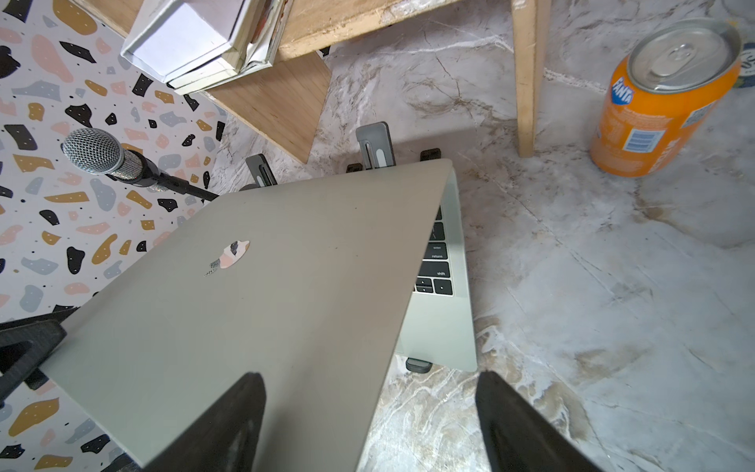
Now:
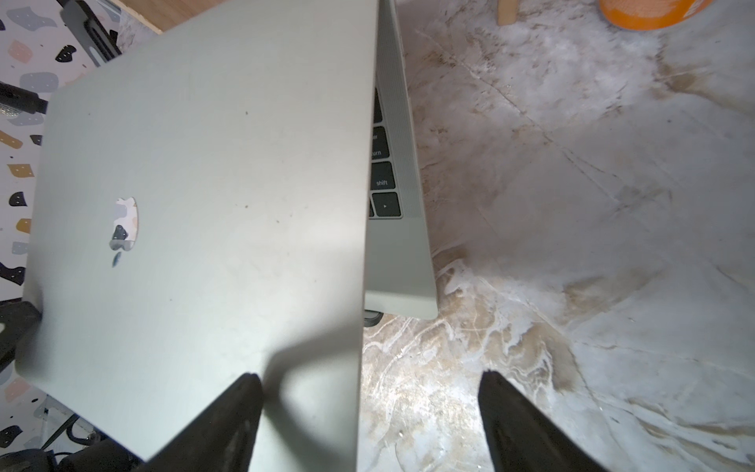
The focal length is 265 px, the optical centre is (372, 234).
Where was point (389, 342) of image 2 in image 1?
[436, 387]
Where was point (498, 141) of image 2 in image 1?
[521, 239]
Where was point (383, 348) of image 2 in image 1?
[432, 392]
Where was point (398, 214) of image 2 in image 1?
[450, 293]
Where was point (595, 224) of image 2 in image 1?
[597, 309]
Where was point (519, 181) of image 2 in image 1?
[538, 270]
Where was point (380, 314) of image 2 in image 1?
[430, 364]
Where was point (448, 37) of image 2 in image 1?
[483, 161]
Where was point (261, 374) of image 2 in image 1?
moved
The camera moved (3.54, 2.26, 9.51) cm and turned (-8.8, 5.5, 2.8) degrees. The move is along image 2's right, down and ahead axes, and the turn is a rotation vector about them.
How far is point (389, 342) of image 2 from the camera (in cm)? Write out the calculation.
Match in image 1: (436, 387)
Lens distortion: small, but non-square pixels can throw off triangulation
Estimated depth ≈ 24.1 cm
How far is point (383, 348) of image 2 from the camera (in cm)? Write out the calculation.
Match in image 1: (432, 392)
Lens distortion: small, but non-square pixels can throw off triangulation
Estimated depth ≈ 24.2 cm
